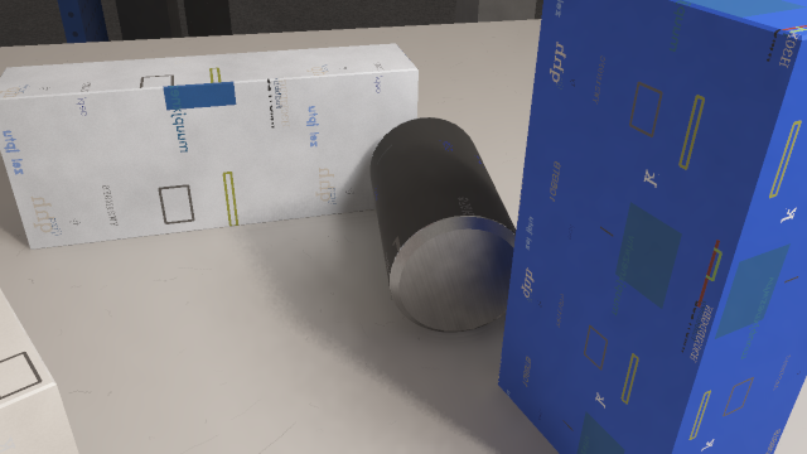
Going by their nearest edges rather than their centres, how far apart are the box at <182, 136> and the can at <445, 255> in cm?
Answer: 0.5
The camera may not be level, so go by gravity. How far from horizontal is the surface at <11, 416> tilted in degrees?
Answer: 90
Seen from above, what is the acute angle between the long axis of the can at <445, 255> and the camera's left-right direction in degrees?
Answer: 83
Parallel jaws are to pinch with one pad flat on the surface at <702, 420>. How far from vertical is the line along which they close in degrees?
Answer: 90
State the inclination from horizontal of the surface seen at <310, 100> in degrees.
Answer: 90
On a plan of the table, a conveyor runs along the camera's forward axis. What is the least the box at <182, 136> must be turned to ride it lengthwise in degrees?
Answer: 74
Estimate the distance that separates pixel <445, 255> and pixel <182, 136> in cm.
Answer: 17.1
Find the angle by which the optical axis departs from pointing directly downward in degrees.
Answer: 59
